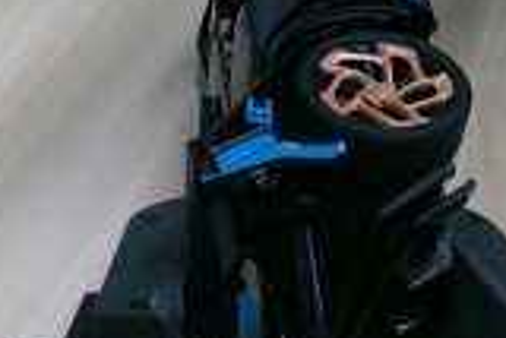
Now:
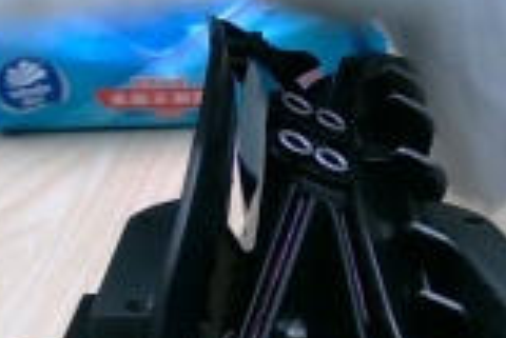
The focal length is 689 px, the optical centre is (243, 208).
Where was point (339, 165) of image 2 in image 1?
moved
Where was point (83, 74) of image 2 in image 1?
out of view
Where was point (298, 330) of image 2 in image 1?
moved
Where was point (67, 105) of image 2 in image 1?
out of view
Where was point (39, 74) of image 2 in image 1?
out of view
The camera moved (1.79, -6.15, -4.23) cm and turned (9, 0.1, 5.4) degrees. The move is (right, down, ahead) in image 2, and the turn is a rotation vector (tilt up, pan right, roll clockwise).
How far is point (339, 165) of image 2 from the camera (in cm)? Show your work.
In image 1: it moved, so can't triangulate
Estimated depth: about 8.4 cm
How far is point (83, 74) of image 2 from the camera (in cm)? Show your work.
In image 1: out of view, so can't triangulate
Estimated depth: about 31.5 cm
